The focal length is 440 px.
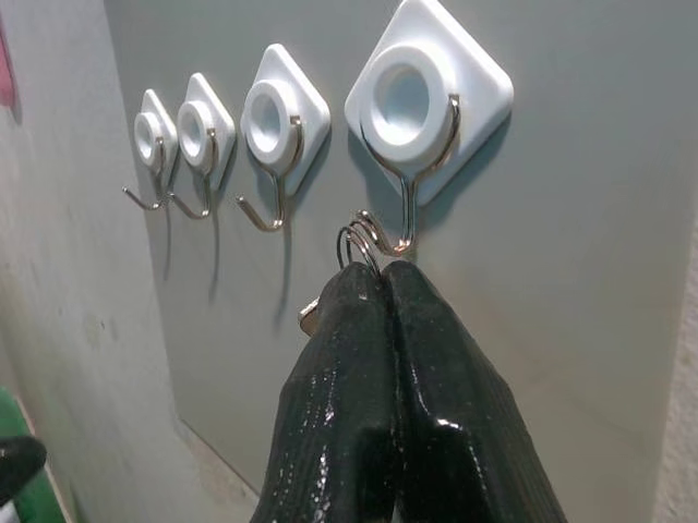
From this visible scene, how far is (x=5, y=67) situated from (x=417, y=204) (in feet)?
1.824

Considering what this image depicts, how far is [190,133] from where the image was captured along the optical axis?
0.197 metres

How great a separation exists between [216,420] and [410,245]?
18.8 cm

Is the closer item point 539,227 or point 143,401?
point 539,227

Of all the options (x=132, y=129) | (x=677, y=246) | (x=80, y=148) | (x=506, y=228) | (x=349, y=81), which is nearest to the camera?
(x=677, y=246)

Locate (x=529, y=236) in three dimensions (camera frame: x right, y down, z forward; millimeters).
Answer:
(41, -4, 100)

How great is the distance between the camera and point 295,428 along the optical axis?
5.7cm

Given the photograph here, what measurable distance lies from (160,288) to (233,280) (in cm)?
10.8

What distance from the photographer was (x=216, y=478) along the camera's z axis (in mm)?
278

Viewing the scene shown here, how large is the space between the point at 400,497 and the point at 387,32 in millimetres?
106

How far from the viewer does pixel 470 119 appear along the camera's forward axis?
0.335ft

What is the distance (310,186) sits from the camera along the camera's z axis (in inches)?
6.01

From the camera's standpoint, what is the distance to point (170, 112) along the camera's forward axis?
0.219 meters

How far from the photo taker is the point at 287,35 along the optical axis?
0.478 feet

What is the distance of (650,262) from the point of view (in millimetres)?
84

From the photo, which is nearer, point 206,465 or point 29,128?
point 206,465

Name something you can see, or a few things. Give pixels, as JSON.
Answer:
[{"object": "metal key ring", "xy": [359, 239]}]

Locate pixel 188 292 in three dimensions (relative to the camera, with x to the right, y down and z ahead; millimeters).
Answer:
(-92, 20, 252)
